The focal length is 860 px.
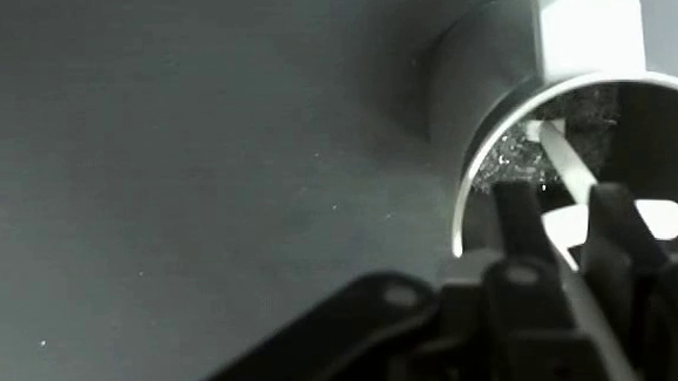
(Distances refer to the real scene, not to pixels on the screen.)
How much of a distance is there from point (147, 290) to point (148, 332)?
25 mm

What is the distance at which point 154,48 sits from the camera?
448 mm

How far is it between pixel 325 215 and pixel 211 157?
0.221 feet

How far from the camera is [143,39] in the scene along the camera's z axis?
447 mm

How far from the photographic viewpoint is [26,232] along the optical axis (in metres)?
0.48

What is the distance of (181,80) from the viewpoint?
45.1 cm

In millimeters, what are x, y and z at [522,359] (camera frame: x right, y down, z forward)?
(21, 19, 99)

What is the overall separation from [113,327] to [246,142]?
0.13 meters

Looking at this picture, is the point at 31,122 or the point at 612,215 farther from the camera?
the point at 31,122

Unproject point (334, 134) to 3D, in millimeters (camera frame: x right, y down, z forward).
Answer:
(-2, -30, 452)

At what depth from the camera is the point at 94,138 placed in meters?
0.47

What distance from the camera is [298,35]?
43.9 centimetres

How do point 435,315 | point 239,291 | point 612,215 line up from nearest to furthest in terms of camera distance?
point 435,315 → point 612,215 → point 239,291

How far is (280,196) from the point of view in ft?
1.52

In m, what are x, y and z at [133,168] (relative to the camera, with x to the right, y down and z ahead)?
(-0.108, -0.012, 0.467)

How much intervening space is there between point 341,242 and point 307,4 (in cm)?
12.8

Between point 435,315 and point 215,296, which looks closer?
point 435,315

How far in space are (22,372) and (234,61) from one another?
21.9 cm

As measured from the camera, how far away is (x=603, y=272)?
15.1 cm

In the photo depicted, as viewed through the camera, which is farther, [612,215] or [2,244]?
[2,244]

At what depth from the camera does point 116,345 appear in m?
0.50

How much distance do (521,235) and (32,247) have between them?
395 mm

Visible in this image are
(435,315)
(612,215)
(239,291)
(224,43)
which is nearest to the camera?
(435,315)
